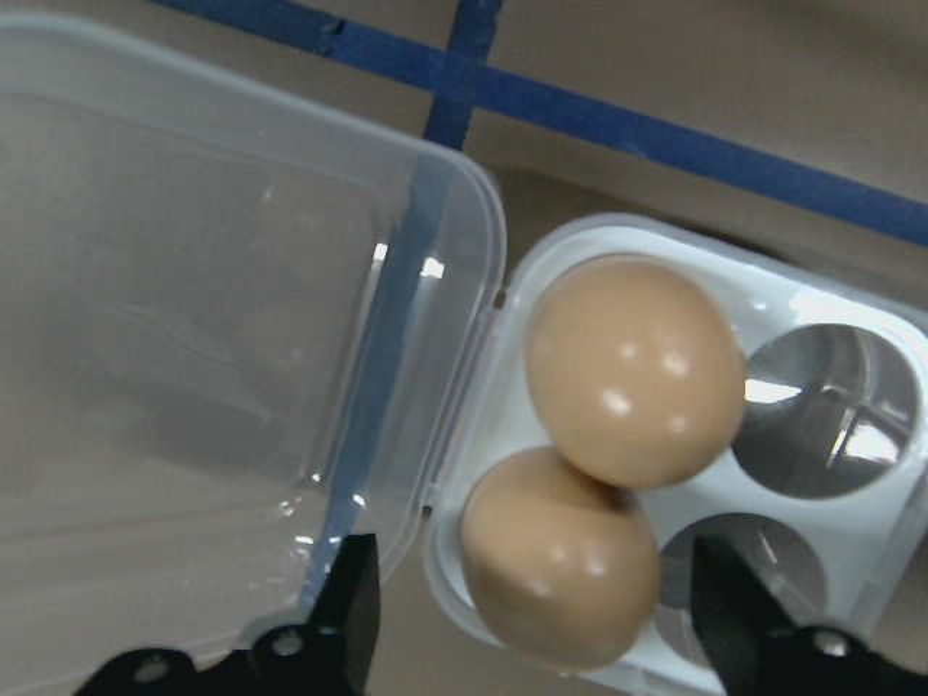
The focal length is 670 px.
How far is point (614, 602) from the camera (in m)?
0.131
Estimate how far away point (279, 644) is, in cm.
10.4
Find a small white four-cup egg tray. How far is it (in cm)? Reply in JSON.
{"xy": [856, 543], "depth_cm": 16.0}
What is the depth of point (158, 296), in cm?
17.9
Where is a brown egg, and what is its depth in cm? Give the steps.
Position in the image: (561, 564)
Opposite edges: (465, 509), (648, 620)
Span in pixels = sqrt((648 - 465)^2 + (620 - 509)^2) = 214 px
True span ≈ 4.4 cm
Depth = focal length * true span / span in pixels = 670 * 4.4 / 214 = 13.8 cm
